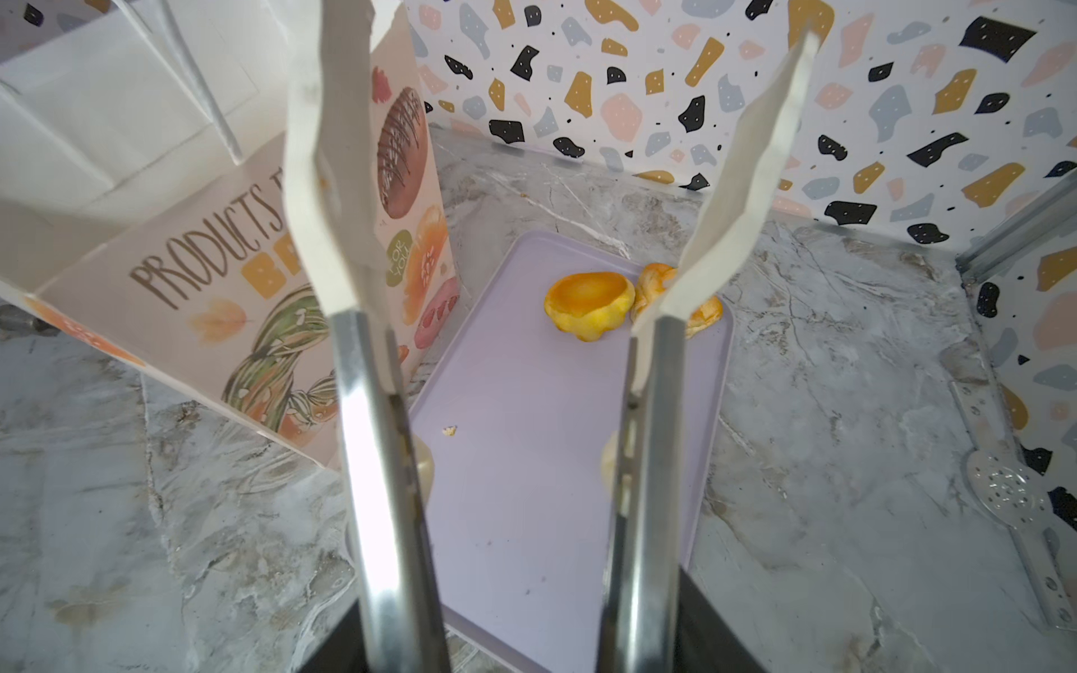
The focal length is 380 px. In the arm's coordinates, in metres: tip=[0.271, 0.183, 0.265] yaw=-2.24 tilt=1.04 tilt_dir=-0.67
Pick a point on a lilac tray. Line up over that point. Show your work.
Lilac tray: at (525, 388)
Going straight down, the gripper lands at: (527, 578)
Error right in the image ≈ -0.002 m
Error up in the image ≈ 0.154 m
Image right, in the arm's axes = (cos(yaw), sin(yaw)) = (cos(-2.24), sin(-2.24)) = (-0.620, -0.784)
Image up, in the arm's axes = (-sin(yaw), cos(yaw)) = (0.784, -0.620)
Move = error right * image right + error up * image up = -0.002 * (-0.620, -0.784) + 0.154 * (0.784, -0.620) = (0.122, -0.094) m
New position = tip + move = (0.271, 0.183) + (0.122, -0.094) = (0.393, 0.089) m
Distance to move = sqrt(0.122^2 + (-0.094)^2) = 0.154 m
Lined up already (within 0.02 m)? 0.154 >= 0.02, so no
